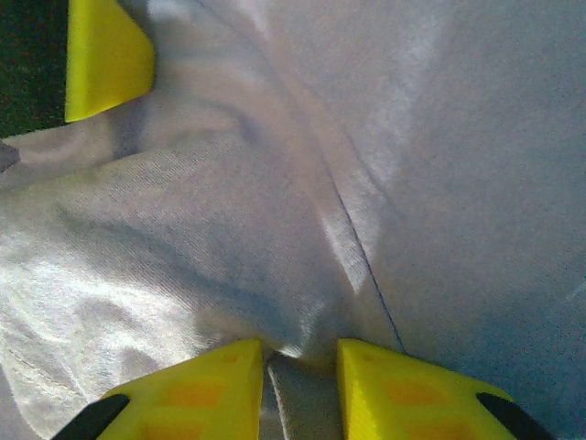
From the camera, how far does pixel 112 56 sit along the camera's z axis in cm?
8.7

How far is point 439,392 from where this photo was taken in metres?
0.07

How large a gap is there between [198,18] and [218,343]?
8.7 centimetres

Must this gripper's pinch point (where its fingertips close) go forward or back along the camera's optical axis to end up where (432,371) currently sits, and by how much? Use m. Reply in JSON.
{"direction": "back", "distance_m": 0.021}

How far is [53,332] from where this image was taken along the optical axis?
0.11m

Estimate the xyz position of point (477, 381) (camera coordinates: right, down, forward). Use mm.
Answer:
(35, 30, 68)

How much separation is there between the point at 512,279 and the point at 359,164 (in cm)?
4.3

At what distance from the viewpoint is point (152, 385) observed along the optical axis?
0.07 m

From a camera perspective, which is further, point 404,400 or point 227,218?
point 227,218

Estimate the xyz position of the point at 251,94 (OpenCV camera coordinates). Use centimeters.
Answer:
(-1.1, -3.3, 9.2)

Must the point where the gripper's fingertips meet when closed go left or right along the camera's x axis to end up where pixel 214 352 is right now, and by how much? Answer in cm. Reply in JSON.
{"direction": "left", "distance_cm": 2.0}

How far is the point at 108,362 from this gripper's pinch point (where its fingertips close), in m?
0.06

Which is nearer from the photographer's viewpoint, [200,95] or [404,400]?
[404,400]

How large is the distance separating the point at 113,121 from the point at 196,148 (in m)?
0.03

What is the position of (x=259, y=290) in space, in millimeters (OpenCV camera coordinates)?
(-9, 16, 89)

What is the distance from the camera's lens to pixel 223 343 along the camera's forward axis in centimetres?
9.0

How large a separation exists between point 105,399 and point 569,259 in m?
0.10

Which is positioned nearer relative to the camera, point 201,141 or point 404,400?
point 404,400

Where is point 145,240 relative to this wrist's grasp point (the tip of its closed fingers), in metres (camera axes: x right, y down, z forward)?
(-0.041, -0.030, 0.002)

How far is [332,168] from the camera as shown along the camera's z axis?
8.7 cm

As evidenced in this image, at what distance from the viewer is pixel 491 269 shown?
0.08 metres

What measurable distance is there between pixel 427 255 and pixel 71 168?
10.5 cm

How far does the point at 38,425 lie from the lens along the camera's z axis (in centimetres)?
11.6

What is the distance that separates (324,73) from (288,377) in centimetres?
7.5

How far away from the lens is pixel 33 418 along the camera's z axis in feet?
0.38
